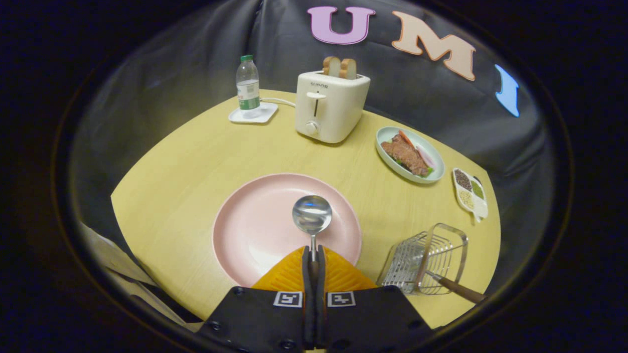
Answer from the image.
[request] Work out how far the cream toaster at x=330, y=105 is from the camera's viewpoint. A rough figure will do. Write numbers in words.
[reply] Twenty-eight centimetres.
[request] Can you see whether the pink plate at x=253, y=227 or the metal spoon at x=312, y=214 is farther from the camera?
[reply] The pink plate.
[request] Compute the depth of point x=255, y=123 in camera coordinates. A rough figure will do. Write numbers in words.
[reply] Forty-two centimetres.
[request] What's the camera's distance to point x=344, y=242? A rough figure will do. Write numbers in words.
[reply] Twenty-one centimetres.
